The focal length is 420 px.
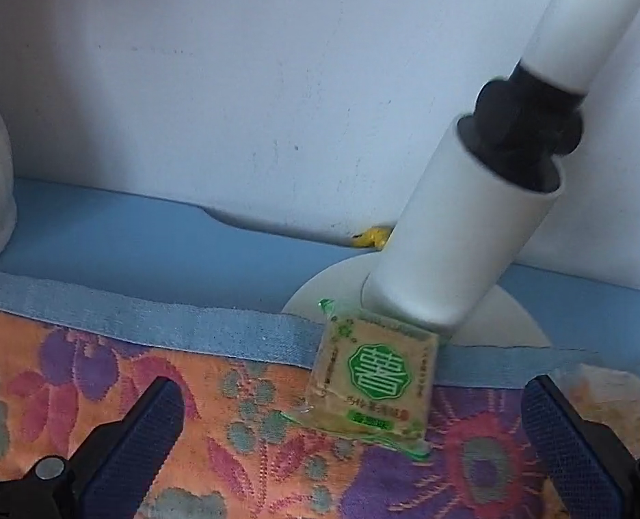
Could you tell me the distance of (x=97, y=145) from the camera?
7.97 inches

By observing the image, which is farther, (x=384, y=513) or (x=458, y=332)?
(x=458, y=332)

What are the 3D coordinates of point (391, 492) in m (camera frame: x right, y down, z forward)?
(0.025, 0.086, 0.138)

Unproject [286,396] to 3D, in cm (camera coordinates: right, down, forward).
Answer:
(-1.3, 5.2, 15.5)

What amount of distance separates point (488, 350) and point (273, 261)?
0.384 ft

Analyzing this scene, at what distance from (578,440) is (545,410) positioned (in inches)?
0.67

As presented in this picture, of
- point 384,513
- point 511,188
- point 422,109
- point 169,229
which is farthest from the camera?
point 169,229

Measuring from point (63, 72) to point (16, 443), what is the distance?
0.557 feet

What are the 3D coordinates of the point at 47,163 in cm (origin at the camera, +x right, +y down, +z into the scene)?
(-16.5, -5.8, 21.2)

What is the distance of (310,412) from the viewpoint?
0.445 feet

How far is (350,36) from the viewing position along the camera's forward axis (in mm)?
153

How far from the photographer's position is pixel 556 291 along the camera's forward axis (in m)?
0.242

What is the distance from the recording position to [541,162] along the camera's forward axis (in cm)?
11.4

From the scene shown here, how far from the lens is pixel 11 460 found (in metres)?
0.124

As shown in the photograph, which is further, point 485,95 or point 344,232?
point 344,232

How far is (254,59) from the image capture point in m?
0.164

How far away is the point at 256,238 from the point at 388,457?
134 mm

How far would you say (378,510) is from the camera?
13.5 cm

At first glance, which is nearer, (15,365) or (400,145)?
(15,365)

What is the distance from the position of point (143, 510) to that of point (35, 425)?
0.058 m

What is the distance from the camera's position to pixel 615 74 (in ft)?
0.475

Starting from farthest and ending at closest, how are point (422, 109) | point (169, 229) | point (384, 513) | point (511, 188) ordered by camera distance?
point (169, 229) > point (422, 109) > point (384, 513) > point (511, 188)

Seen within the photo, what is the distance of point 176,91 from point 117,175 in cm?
7.1
